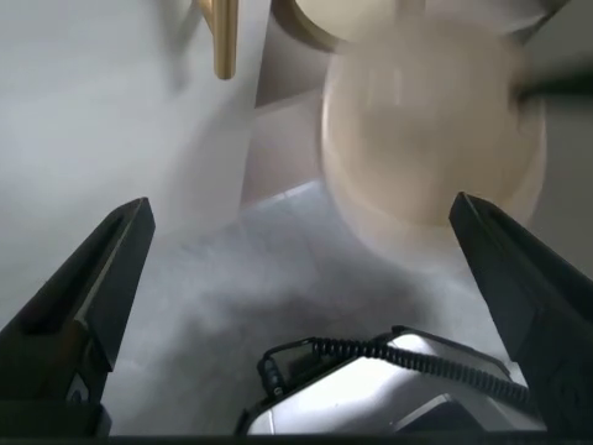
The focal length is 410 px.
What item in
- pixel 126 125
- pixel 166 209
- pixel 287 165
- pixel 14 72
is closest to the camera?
pixel 14 72

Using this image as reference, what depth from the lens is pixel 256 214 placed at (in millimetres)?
753

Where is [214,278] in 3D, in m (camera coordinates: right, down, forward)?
(-0.147, 0.100, 0.713)

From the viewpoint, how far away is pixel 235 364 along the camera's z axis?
70.0 cm

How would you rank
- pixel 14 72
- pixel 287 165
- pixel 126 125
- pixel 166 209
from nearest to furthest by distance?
pixel 14 72 < pixel 126 125 < pixel 166 209 < pixel 287 165

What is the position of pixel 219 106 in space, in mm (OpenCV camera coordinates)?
(-58, -87, 302)

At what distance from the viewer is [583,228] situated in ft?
1.916

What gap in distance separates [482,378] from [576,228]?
0.269 metres

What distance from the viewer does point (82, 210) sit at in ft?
1.181

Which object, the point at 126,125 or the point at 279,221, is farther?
the point at 279,221

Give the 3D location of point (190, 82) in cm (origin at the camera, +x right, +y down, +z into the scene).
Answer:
(-6.8, -9.0, 25.6)

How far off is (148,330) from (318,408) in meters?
0.356

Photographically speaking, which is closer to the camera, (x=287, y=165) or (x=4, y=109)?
(x=4, y=109)

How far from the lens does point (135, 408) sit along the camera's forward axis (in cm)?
65.5

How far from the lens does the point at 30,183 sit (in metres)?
0.276

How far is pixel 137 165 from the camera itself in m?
0.327

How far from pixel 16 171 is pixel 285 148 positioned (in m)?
0.455

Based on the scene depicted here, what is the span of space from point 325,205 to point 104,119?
1.878 feet

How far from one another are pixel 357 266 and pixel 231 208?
1.023 ft

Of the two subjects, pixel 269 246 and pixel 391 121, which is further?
pixel 269 246

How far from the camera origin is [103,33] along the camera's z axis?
18.6 cm

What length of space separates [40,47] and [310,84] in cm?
29.1

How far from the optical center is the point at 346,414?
46.4 cm
